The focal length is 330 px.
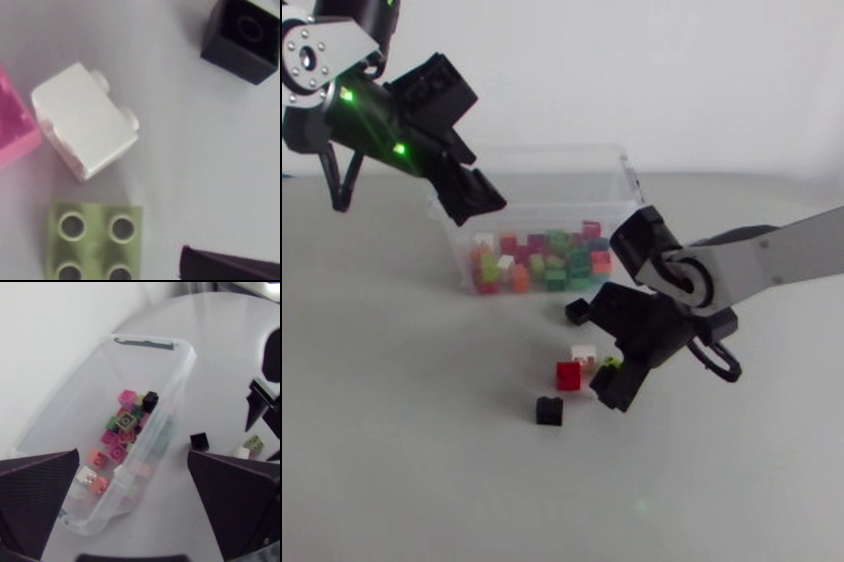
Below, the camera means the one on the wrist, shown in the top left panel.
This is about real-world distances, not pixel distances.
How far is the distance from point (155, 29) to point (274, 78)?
0.067 meters

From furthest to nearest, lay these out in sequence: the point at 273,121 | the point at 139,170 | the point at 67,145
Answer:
the point at 273,121 > the point at 139,170 > the point at 67,145

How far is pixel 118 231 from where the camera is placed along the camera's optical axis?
103mm

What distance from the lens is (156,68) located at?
0.144 m

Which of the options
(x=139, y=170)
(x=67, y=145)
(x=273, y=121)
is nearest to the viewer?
(x=67, y=145)

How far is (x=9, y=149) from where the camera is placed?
10.2 cm

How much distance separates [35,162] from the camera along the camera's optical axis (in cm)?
12.2

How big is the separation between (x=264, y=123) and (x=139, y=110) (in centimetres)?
6.2

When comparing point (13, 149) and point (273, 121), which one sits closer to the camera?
point (13, 149)

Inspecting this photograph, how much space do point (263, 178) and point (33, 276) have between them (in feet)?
0.351

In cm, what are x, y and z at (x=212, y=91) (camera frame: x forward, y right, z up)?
(14.8, 3.4, 2.2)

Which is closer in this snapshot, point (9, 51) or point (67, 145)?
point (67, 145)

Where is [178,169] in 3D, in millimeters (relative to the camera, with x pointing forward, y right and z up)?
(134, 16, -12)

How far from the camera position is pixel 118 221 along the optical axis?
4.09 inches

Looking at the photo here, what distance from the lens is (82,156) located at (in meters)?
0.097

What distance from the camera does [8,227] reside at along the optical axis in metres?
0.113

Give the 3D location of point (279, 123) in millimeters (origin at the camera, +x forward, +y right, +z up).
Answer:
(153, 69, 9)

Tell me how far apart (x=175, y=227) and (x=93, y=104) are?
2.37 inches

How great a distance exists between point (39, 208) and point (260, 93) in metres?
0.116

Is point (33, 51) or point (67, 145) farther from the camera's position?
point (33, 51)

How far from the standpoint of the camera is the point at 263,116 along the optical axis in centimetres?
15.2

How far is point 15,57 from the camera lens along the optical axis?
0.430 feet
